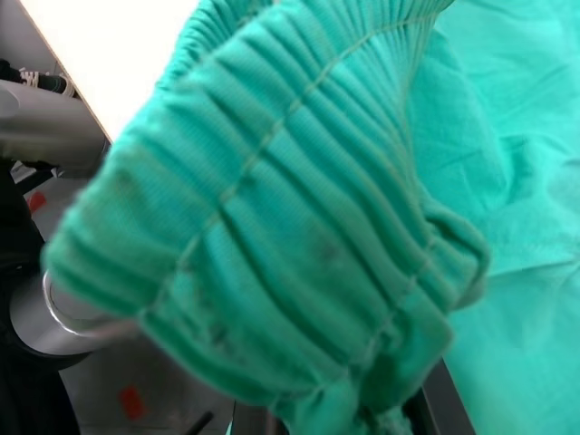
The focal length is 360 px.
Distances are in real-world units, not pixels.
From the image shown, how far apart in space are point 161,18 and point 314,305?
24.7 centimetres

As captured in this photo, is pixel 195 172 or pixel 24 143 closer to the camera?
pixel 195 172

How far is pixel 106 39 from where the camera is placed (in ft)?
0.786

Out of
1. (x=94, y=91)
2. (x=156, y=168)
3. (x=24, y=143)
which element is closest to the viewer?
(x=156, y=168)

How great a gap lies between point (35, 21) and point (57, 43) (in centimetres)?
2.5

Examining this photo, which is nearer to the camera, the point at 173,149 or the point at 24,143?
the point at 173,149

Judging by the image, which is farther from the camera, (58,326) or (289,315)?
(58,326)

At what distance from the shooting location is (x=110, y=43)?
9.41 inches

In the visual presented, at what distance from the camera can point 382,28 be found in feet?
0.220

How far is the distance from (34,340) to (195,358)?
0.352m

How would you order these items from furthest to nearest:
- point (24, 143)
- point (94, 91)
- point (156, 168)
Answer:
point (24, 143)
point (94, 91)
point (156, 168)

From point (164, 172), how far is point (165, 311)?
0.021 meters

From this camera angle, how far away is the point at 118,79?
236 mm

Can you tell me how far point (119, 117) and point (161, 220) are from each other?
0.217m

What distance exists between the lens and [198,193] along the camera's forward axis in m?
0.054

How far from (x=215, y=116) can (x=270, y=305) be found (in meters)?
0.030

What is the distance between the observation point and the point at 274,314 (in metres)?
0.055

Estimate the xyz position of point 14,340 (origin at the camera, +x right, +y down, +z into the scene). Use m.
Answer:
(-0.251, 0.114, 0.326)

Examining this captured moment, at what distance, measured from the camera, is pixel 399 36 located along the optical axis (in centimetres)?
6.9

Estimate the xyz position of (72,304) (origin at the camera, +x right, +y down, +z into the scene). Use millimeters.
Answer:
(-190, 77, 314)

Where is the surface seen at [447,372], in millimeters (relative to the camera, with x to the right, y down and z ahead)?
(29, 28, 64)

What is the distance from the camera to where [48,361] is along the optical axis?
338 mm

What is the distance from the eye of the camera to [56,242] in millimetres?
48
